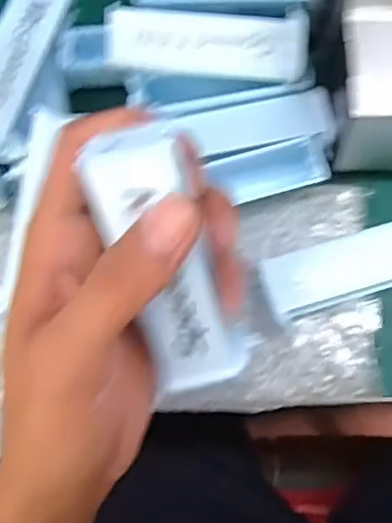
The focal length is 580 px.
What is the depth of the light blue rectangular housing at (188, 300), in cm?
21.3
